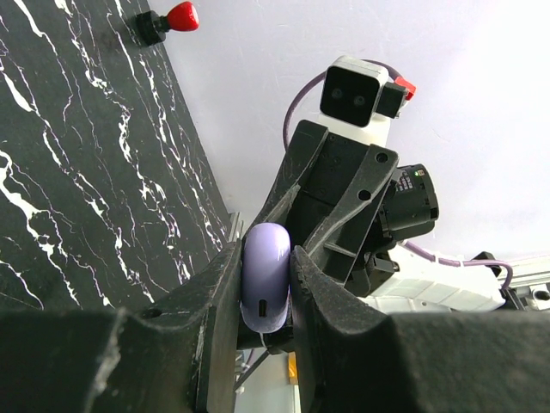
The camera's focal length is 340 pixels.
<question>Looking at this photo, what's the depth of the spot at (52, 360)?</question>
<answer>31 millimeters</answer>
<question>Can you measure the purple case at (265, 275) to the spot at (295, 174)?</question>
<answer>104 millimeters</answer>
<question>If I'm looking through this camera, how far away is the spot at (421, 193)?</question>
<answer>298 millimeters</answer>
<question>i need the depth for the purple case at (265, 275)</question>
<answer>135 millimeters</answer>
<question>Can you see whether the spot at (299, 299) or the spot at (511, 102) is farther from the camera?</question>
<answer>the spot at (511, 102)</answer>
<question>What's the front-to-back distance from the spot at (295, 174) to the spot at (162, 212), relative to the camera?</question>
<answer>186 millimeters</answer>
